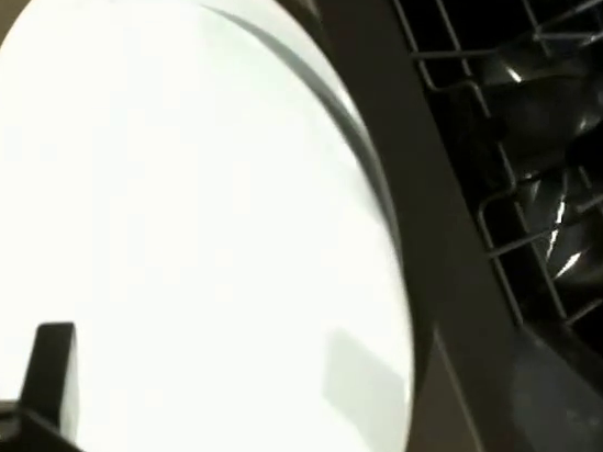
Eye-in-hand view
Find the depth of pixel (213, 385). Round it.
It's roughly 25 centimetres from the lens.
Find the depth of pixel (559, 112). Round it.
It's roughly 47 centimetres from the lens.
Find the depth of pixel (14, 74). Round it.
It's roughly 29 centimetres from the lens.
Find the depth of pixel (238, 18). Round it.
It's roughly 22 centimetres from the lens.
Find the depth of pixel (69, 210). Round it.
It's roughly 28 centimetres from the lens.
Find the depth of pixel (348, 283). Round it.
It's roughly 21 centimetres from the lens.
